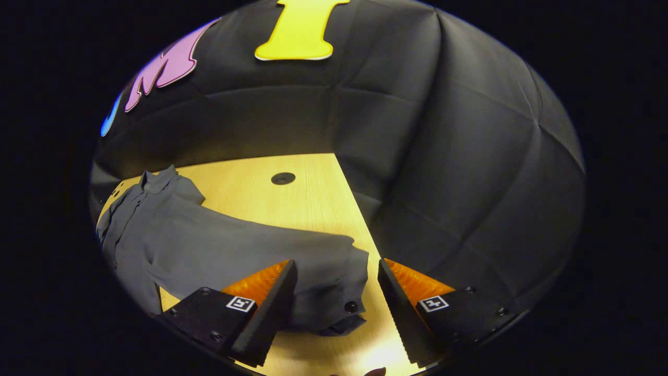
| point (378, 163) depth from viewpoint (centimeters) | 45.1 |
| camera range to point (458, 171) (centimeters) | 27.6 |
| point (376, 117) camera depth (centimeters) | 37.8 |
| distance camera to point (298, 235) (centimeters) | 21.3 |
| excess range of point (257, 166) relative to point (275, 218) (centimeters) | 14.4 |
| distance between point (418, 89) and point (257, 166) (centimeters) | 47.0 |
